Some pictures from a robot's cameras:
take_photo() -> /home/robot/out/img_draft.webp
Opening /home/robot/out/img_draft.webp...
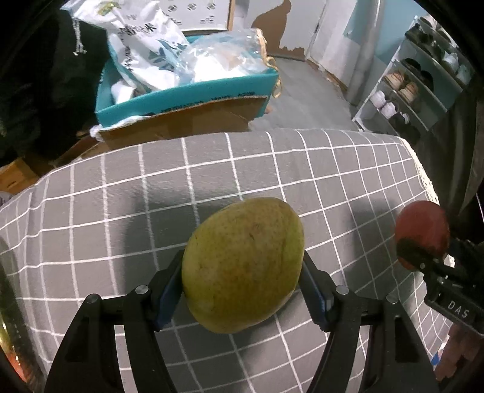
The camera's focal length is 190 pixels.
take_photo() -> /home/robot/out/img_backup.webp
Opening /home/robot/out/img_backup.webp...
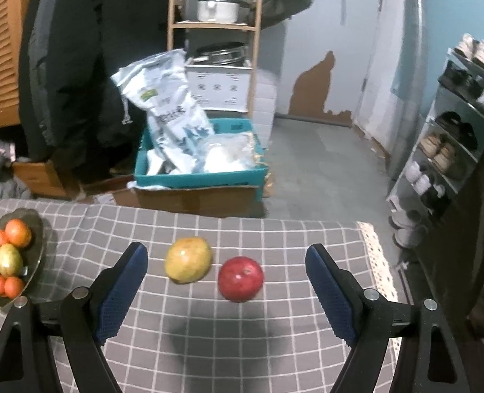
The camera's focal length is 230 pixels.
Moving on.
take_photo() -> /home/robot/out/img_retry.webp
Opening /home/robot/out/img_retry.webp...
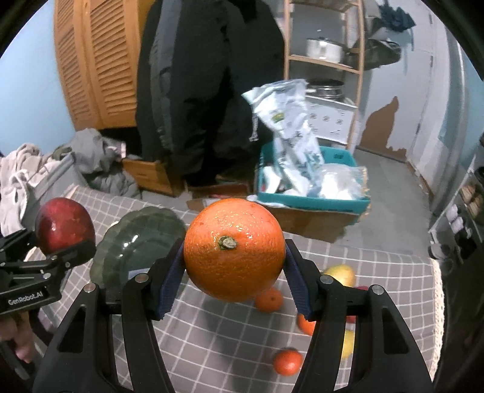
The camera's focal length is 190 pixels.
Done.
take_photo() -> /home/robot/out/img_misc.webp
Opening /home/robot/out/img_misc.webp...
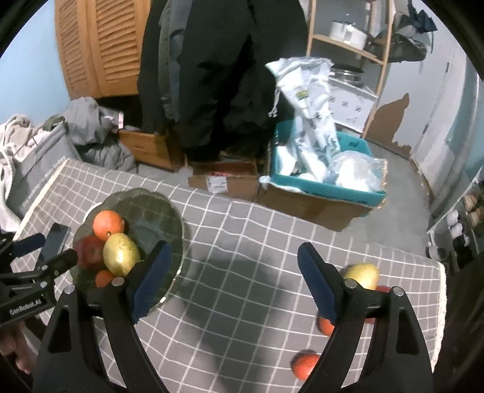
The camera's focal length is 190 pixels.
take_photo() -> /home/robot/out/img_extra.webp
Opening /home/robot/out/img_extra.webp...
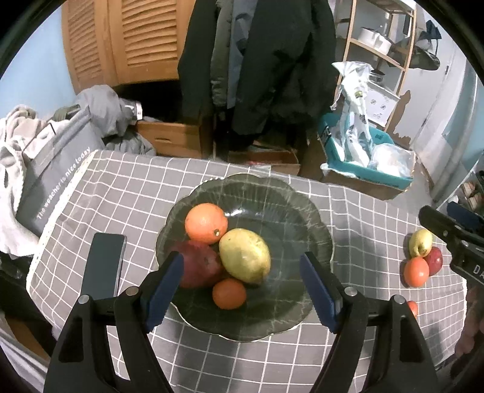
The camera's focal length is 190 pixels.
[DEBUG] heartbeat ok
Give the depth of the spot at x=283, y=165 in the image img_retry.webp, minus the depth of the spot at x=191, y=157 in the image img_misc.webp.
-283 mm
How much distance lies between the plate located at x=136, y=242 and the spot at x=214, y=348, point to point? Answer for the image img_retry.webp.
289 mm
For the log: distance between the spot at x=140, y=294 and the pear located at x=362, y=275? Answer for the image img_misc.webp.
289 mm
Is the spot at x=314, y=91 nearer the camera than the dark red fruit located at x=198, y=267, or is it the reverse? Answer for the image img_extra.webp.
The dark red fruit located at x=198, y=267
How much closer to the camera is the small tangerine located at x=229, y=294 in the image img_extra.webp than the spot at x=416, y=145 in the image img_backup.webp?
657 mm
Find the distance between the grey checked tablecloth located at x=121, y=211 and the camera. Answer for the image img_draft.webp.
136 mm
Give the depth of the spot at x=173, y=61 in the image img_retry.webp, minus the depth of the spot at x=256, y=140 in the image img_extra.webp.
-411 mm
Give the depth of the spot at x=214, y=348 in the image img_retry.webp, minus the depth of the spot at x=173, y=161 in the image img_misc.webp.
-643 mm
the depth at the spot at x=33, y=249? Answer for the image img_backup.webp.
328 mm
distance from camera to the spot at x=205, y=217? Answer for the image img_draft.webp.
153 mm
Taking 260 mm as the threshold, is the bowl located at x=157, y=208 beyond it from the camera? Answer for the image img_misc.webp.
Yep
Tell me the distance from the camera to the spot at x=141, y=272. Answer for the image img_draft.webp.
125 mm
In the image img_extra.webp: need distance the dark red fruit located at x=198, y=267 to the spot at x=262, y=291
104 mm
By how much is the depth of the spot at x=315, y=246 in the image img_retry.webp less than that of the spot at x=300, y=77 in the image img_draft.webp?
712 mm
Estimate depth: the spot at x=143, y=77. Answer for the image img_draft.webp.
251 mm
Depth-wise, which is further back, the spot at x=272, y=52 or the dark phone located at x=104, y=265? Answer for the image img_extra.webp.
The spot at x=272, y=52
